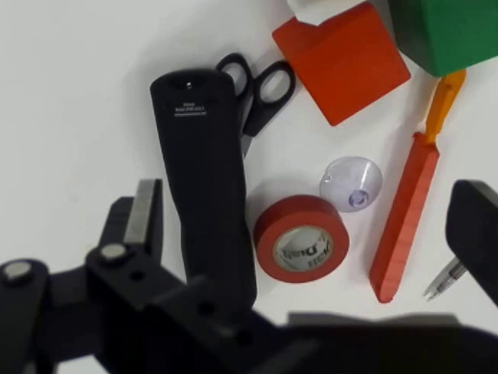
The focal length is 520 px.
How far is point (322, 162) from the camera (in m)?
0.359
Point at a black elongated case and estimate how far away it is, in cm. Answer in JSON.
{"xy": [204, 165], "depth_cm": 32.0}
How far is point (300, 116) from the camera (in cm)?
34.1
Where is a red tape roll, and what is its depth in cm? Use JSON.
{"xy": [301, 214], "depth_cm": 35.6}
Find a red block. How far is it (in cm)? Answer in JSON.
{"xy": [346, 62], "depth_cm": 27.4}
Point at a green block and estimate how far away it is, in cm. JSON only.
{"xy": [472, 11], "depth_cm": 26.4}
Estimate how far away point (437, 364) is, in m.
0.080
